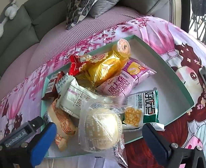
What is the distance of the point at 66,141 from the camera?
15.6 centimetres

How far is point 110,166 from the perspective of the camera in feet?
0.43

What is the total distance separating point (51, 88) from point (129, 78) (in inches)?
6.95

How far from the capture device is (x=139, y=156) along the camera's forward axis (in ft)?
0.42

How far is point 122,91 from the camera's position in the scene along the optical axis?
0.17 m

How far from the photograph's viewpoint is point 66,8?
693 millimetres

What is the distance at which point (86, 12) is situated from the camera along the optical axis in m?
0.45

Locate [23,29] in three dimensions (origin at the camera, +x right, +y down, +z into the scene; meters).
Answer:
(-0.809, -0.593, 0.714)

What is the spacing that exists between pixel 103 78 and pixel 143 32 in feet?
0.77

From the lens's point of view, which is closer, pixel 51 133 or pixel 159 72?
pixel 51 133

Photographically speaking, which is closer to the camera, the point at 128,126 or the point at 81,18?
the point at 128,126

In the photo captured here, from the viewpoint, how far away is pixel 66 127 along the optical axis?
6.24 inches

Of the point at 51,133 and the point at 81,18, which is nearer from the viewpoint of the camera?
the point at 51,133

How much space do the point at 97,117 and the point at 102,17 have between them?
0.51m

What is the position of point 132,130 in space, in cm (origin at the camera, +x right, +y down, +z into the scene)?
(4.1, 6.2, 12.8)

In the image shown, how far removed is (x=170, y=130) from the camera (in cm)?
13.3

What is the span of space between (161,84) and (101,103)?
0.13 meters
